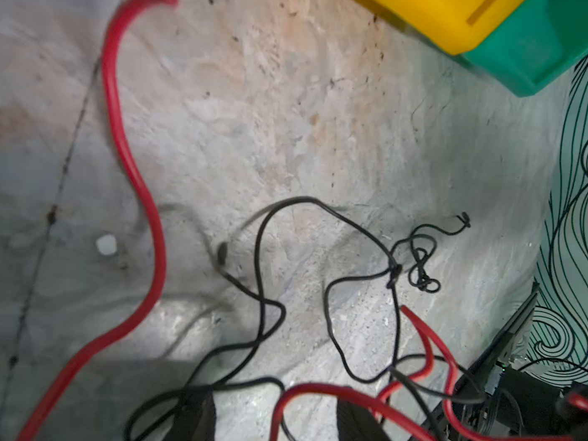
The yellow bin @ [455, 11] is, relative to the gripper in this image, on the right.
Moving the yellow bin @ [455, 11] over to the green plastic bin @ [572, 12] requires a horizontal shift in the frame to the right.
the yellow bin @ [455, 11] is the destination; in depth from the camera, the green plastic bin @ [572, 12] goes closer
